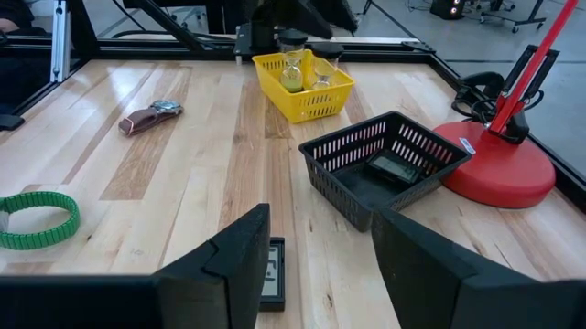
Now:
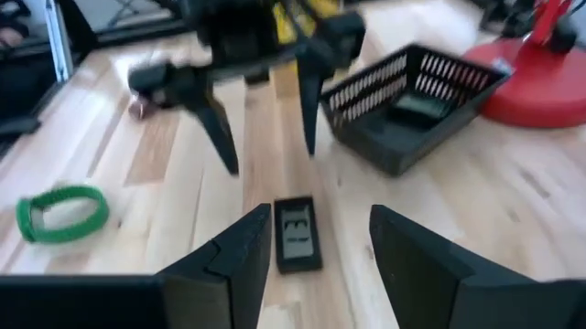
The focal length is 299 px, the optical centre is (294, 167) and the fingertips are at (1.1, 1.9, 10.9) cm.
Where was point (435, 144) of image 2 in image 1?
[402, 206]
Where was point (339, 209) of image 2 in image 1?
[307, 254]
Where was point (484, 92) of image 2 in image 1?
[449, 166]
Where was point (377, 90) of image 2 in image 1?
[357, 147]
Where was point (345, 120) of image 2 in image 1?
[325, 170]
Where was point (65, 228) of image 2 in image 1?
[30, 234]
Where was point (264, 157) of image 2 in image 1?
[243, 193]
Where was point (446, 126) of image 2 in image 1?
[414, 191]
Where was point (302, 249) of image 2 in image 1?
[268, 288]
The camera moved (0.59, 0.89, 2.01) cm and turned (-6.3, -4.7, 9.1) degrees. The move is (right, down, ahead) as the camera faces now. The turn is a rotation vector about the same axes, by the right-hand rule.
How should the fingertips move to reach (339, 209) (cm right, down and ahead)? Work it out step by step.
Match in image 1: (307, 254)
Lens distortion: small
Without the rotation = (307, 254) rotated by (6.3, 4.7, -9.1) degrees = (342, 215)
Disparity in y = 215 - 209 = 6 px, too small to triangulate
Depth by eye ~ 26.4 cm
Right of the camera = (x - centre x) * depth / focal length = (339 - 294) * 26.4 / 299 = 4.0 cm
Down from the camera = (y - centre y) * depth / focal length = (209 - 167) * 26.4 / 299 = 3.7 cm
Offset = (right, down, depth) - fingertips = (4.0, 3.7, 26.4) - (1.1, 1.9, 10.9) = (2.9, 1.8, 15.5) cm
Is that point where the fingertips would close? no
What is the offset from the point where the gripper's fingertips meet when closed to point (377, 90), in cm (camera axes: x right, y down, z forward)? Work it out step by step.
Match in image 1: (357, 147)
Lens distortion: small, but there's too little parallax to triangulate reliably
Depth by eye ~ 33.6 cm
Right of the camera = (x - centre x) * depth / focal length = (377 - 294) * 33.6 / 299 = 9.3 cm
Down from the camera = (y - centre y) * depth / focal length = (90 - 167) * 33.6 / 299 = -8.7 cm
Offset = (right, down, depth) - fingertips = (9.3, -8.7, 33.6) - (1.1, 1.9, 10.9) = (8.2, -10.6, 22.7) cm
Is that point where the fingertips would close? no
